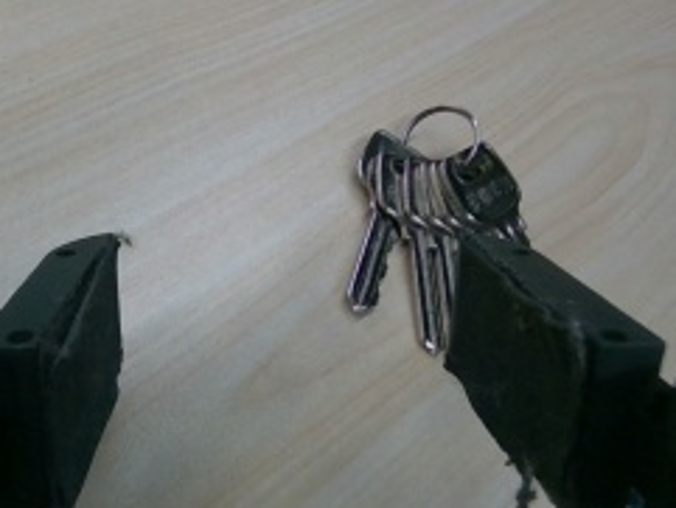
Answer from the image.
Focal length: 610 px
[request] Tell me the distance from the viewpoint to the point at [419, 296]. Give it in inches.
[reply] The depth is 6.3 in.
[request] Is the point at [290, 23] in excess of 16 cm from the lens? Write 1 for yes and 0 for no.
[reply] 1
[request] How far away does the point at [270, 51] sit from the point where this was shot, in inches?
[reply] The camera is 7.5 in from the point at [270, 51].
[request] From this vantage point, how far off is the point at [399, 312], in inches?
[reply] I'd say 6.1 in.
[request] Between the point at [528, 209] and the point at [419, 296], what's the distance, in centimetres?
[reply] Looks like 5.7 cm.
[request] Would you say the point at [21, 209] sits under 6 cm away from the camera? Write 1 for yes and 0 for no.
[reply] 0
